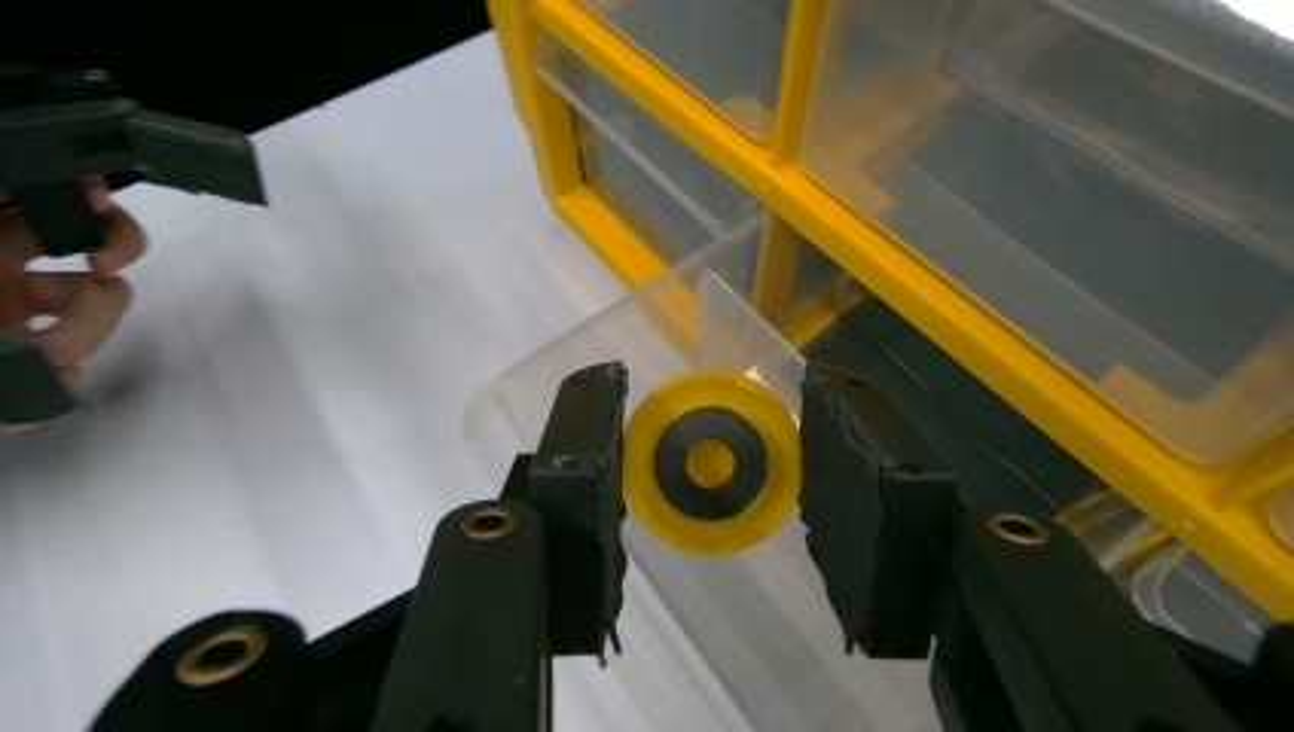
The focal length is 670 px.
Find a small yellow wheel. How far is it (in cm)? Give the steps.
Position in the image: (712, 434)
Edge pixels: (712, 373), (712, 553)
Apparent size = 553 - 373 = 180 px
Real size ~ 2.4 cm
Distance from the camera = focal length * real size / apparent size = 670 * 2.4 / 180 = 8.9 cm
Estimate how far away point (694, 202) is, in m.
0.21
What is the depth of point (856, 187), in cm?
16.0
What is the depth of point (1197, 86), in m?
0.09
